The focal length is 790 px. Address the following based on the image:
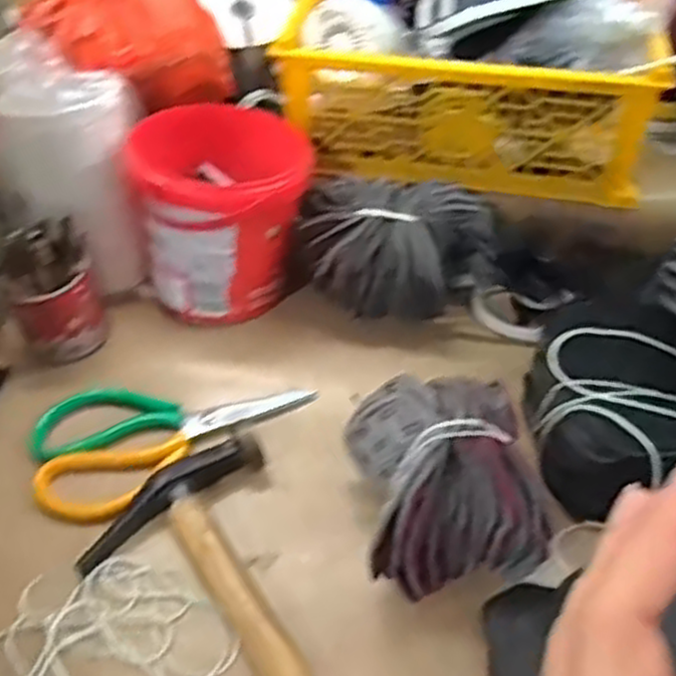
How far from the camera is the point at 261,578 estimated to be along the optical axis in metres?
0.472

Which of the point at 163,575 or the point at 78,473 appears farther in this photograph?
the point at 78,473

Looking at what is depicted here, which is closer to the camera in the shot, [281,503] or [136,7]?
[281,503]

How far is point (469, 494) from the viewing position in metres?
0.432

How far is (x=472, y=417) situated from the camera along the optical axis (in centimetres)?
43.6

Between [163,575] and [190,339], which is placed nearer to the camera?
[163,575]

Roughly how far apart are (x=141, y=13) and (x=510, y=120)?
0.288m

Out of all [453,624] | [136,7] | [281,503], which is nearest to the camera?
[453,624]

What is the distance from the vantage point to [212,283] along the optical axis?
57.6 centimetres

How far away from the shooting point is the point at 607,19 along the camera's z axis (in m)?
0.560

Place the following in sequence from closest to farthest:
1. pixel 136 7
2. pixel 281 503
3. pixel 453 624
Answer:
pixel 453 624 < pixel 281 503 < pixel 136 7

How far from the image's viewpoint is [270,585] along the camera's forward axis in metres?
0.470

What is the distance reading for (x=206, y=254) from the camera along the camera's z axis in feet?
1.844

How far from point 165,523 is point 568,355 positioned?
27.1cm

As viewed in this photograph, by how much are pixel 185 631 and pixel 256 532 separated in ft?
0.246

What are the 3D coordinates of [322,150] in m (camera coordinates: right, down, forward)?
(-0.012, -0.148, 0.618)

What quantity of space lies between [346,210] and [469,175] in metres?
0.120

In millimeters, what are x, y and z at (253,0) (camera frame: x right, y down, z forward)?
(-74, -296, 685)

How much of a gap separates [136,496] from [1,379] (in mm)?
157

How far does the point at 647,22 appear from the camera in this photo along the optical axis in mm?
555

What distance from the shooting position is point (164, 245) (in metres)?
0.569

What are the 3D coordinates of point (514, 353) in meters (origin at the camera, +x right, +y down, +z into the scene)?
(0.131, 0.011, 0.582)

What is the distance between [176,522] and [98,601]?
0.205 feet
